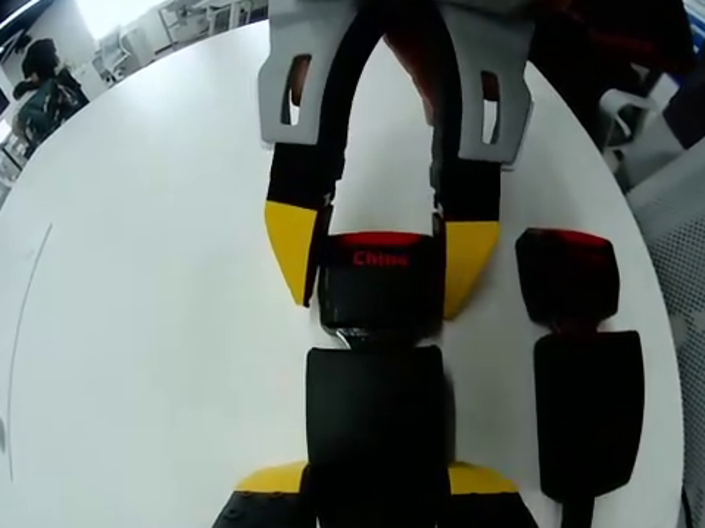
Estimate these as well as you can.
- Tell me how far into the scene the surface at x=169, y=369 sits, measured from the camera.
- 14.5 cm.
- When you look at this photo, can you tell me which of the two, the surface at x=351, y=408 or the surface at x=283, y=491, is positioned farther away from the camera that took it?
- The surface at x=351, y=408.
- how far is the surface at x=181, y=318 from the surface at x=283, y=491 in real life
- 12.3 cm.
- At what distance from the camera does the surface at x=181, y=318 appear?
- 15.8 cm.
